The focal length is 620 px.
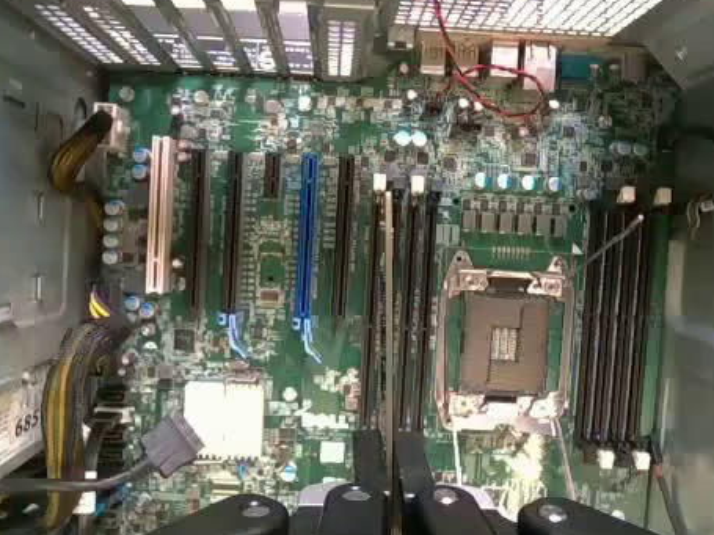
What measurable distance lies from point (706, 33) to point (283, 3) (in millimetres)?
179

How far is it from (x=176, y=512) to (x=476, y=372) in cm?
18.9

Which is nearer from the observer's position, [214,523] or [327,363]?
[214,523]

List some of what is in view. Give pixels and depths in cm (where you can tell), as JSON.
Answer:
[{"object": "CPU socket", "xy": [504, 344], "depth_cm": 35.4}, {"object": "ram", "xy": [385, 361]}]

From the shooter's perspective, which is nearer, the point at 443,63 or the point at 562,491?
the point at 443,63

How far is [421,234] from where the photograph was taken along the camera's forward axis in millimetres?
349

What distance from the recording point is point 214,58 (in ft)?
1.050

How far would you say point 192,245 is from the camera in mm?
336

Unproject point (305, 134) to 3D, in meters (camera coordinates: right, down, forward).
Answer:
(-0.029, -0.075, 0.346)

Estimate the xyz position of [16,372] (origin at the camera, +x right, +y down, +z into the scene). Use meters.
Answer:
(-0.153, 0.047, 0.270)

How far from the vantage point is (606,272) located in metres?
0.355

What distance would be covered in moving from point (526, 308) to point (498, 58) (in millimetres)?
137

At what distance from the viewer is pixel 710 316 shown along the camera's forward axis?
1.065ft

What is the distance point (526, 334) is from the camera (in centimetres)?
35.4

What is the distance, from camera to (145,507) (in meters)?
0.347

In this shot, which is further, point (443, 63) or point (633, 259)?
point (633, 259)

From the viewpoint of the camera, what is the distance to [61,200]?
306 millimetres

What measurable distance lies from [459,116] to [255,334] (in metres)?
0.168
